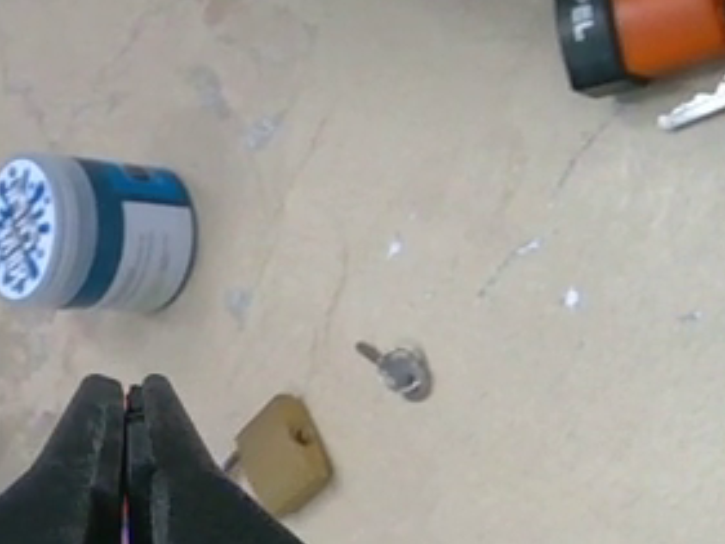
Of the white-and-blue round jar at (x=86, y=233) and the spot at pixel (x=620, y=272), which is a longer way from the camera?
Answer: white-and-blue round jar at (x=86, y=233)
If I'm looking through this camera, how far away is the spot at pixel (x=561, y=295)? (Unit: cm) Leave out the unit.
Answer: 35.6
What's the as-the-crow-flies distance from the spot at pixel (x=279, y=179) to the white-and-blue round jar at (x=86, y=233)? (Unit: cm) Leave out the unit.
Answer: 7.9
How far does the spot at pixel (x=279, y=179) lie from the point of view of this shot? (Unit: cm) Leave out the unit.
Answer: 44.3
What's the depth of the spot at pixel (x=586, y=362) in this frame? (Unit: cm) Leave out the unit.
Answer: 34.9
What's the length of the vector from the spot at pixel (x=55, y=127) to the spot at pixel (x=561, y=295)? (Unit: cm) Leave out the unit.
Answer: 30.6
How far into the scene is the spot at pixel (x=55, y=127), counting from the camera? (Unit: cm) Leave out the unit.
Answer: 55.8
